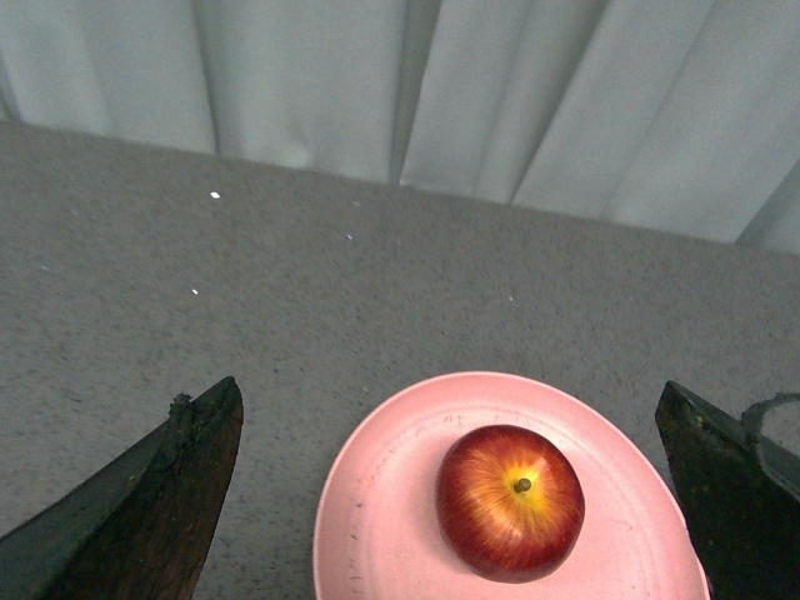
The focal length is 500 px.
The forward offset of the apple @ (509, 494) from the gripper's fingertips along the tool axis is 9.2 cm.
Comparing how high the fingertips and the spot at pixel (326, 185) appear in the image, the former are lower.
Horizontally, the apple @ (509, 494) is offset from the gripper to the right.
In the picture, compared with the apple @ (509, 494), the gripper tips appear higher.
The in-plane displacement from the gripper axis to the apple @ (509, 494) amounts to 4.6 cm to the right and 14.1 cm down.
